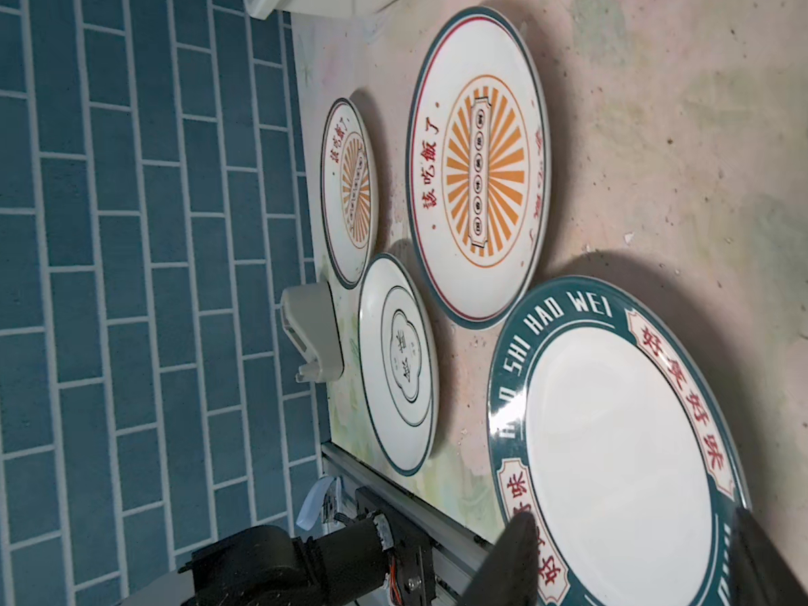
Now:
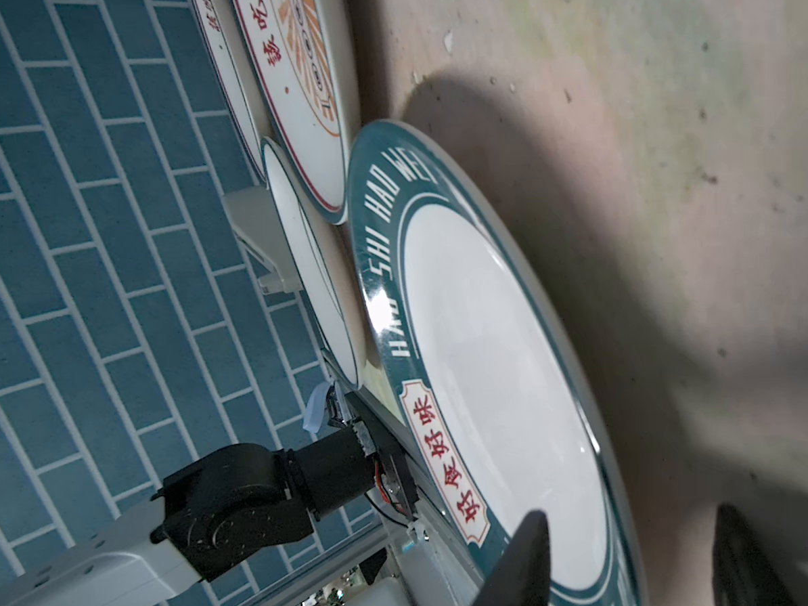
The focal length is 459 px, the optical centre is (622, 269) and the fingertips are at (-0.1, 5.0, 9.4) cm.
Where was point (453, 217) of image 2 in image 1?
[611, 337]
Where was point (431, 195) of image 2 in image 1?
[594, 322]
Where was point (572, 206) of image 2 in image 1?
[712, 340]
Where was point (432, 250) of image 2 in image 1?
[567, 357]
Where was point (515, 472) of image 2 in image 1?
[602, 540]
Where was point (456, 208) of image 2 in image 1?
[628, 332]
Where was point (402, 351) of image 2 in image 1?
[509, 433]
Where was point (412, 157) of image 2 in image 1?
[599, 299]
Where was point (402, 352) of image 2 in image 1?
[508, 434]
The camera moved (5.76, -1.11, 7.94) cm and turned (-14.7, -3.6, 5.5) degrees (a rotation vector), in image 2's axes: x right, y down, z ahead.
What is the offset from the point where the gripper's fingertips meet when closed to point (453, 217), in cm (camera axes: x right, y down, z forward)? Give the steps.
In image 1: (611, 337)
Lens distortion: small
Corrected for the turn = (611, 337) rotated by (14.7, 3.6, -5.5) degrees = (641, 218)
Shift in x = 641 - 453 = 188 px
Pixels from centre = 641 - 622 = 19 px
Depth = (focal length * move right - pixels from centre * move ahead) / shift = (459 * 5.76 - 19 * 7.94) / 188 = (2643.84 - 150.86) / 188 = 2492.98 / 188 = 13.3 cm
Right of the camera = (x - centre x) * depth / focal length = (453 - 622) * 13.3 / 459 = -4.9 cm
Down from the camera = (y - centre y) * depth / focal length = (217 - 269) * 13.3 / 459 = -1.5 cm
Offset = (right, down, depth) - fingertips = (-4.9, -1.5, 13.3) - (-0.1, 5.0, 9.4) = (-4.8, -6.5, 3.9) cm
Between the fingers? no
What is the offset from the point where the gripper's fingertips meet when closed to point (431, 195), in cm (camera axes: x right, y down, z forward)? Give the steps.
In image 1: (594, 322)
Lens distortion: small
Corrected for the turn = (594, 322) rotated by (14.7, 3.6, -5.5) degrees = (622, 205)
Shift in x = 622 - 431 = 191 px
Pixels from centre = 622 - 622 = 0 px
Depth = (focal length * move right - pixels from centre * move ahead) / shift = (459 * 5.76 - 0 * 7.94) / 191 = (2643.84 - 0) / 191 = 2643.84 / 191 = 13.8 cm
Right of the camera = (x - centre x) * depth / focal length = (431 - 622) * 13.8 / 459 = -5.7 cm
Down from the camera = (y - centre y) * depth / focal length = (195 - 269) * 13.8 / 459 = -2.2 cm
Offset = (right, down, depth) - fingertips = (-5.7, -2.2, 13.8) - (-0.1, 5.0, 9.4) = (-5.6, -7.2, 4.4) cm
Between the fingers? no
